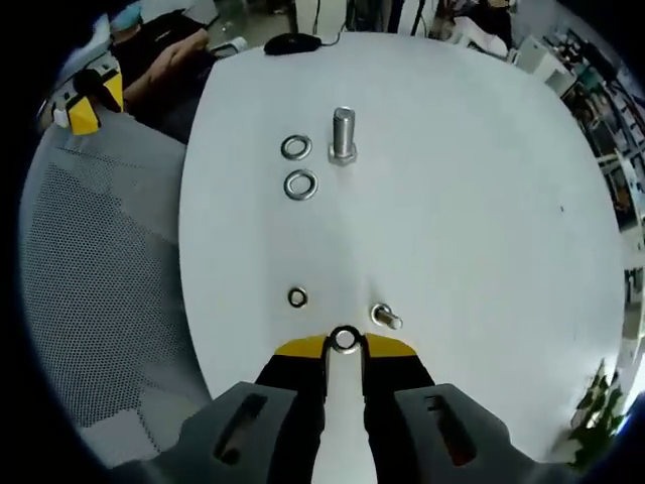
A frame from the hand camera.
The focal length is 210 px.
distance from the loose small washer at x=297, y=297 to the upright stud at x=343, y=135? 6.3 in
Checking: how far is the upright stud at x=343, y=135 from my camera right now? 7.2 in
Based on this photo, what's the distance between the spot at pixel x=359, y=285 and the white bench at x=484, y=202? 7.4 in
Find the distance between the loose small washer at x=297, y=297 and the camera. 7.7 in
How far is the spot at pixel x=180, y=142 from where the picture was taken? 9.1 in
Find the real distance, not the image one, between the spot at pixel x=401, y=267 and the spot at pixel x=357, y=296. 2.1 in
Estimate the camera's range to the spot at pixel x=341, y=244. 8.2 in
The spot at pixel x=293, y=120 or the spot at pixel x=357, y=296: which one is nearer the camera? The spot at pixel x=357, y=296
